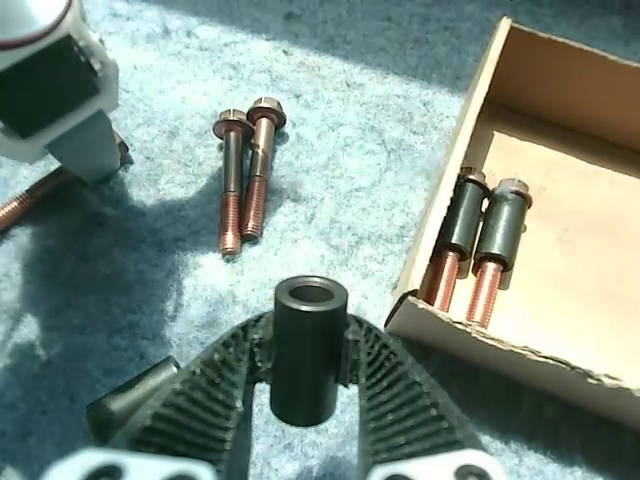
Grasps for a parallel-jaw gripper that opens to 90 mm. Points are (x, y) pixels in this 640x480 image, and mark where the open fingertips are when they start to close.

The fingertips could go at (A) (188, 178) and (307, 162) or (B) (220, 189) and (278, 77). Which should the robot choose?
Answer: A

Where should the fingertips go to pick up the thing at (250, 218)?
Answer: [[196, 148], [286, 169]]

